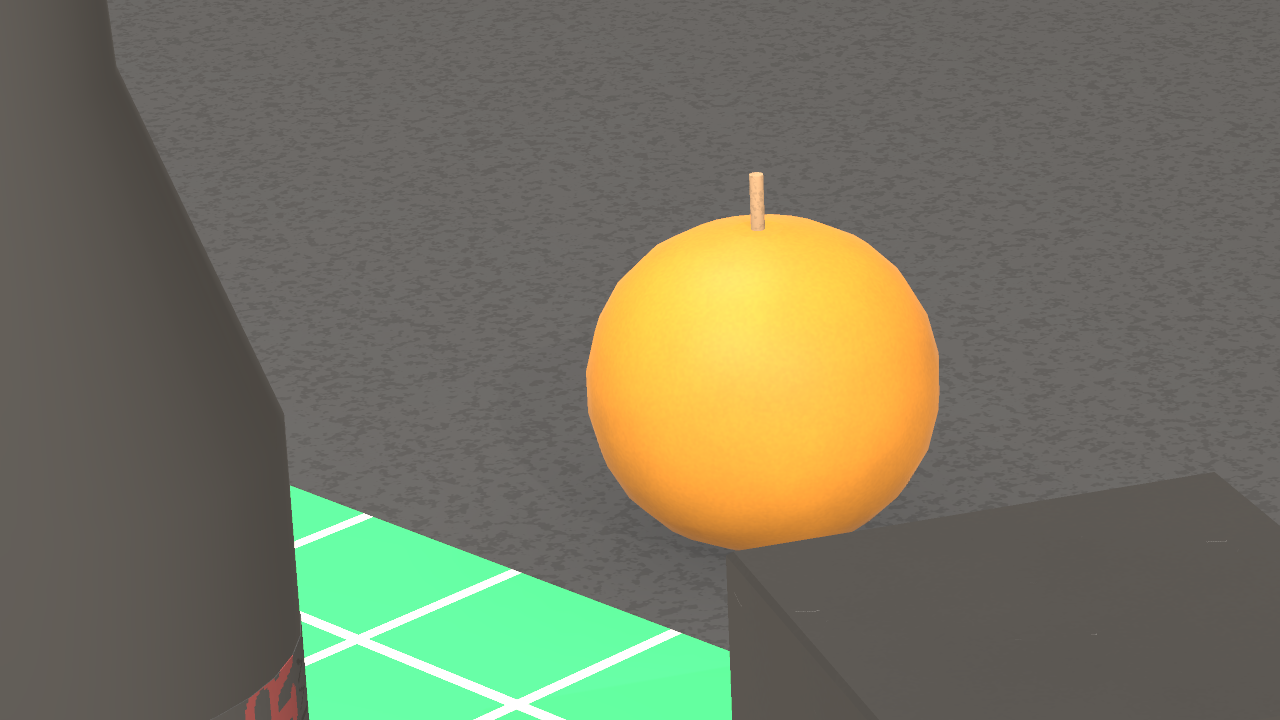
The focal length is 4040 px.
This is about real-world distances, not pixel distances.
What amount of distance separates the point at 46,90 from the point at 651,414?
12.49 inches

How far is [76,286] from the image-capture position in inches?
15.44

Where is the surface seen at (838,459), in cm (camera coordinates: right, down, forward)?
(3.4, 1.7, 69.9)

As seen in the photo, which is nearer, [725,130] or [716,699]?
[716,699]

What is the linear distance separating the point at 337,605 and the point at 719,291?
8.8 cm

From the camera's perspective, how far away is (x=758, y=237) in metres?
0.710

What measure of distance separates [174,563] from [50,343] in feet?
0.084

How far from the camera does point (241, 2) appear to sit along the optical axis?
3.567 ft

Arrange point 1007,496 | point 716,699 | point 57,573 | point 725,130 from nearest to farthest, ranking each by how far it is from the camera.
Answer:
point 57,573, point 716,699, point 1007,496, point 725,130

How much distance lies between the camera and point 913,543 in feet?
1.758

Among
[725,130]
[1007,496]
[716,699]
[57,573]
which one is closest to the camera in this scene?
[57,573]

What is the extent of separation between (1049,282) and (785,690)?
13.63 inches

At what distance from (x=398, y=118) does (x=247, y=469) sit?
0.582 m

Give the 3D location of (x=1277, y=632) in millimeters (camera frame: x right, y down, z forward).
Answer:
(80, 34, 505)

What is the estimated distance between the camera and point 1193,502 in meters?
0.545

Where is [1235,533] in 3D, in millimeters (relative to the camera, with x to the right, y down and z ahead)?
(79, 23, 534)

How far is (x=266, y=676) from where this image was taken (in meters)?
0.413

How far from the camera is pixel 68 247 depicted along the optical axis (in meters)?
0.392

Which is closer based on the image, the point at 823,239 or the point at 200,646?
the point at 200,646

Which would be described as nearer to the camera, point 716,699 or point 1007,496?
point 716,699

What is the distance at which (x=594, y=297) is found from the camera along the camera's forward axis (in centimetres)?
85.7

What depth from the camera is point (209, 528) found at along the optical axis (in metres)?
0.401

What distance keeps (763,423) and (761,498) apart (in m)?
0.015
